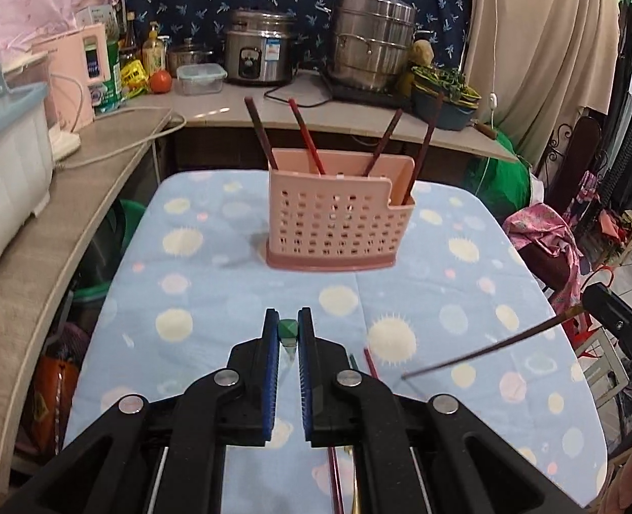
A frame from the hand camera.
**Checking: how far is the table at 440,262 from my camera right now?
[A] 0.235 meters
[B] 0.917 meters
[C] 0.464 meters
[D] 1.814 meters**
C

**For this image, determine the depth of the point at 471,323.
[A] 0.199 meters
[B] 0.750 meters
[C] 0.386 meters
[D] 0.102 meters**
C

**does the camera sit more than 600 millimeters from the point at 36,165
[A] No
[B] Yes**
A

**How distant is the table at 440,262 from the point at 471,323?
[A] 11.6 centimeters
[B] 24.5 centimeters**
A

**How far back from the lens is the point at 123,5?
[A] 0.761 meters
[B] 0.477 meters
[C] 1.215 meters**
A

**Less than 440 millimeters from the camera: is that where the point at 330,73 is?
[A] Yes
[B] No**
B

